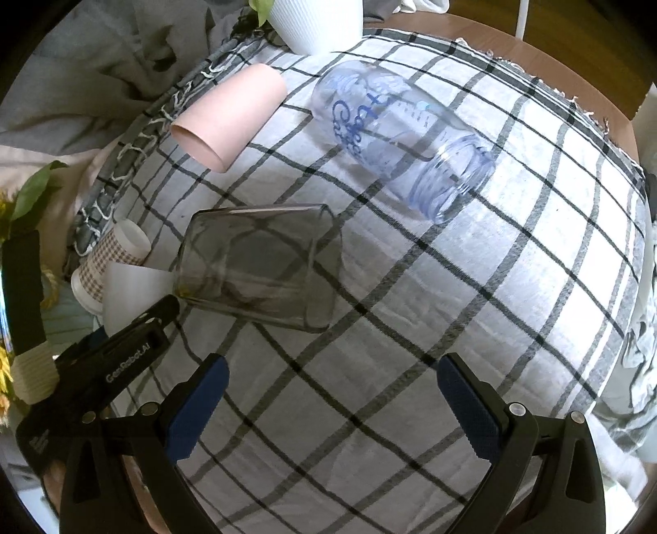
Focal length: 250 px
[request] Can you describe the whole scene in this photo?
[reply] An open black gripper with dark blue pads reaches over a round table covered with a checked cloth. Several cups and containers lie on their sides on the cloth, including a pink cup, a clear one with blue lettering and a smoky see-through one. Grey fabric, green leaves and yellow petals can be seen around the edges.
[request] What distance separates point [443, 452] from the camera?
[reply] 4.9 inches.
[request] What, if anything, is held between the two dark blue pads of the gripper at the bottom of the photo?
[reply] Nothing
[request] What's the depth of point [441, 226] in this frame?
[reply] 6.1 inches.
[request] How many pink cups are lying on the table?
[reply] One
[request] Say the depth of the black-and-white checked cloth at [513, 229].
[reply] 5.6 inches.
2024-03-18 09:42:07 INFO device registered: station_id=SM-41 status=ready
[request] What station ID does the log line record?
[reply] The station ID recorded is SM-41.
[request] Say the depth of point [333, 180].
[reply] 7.2 inches.
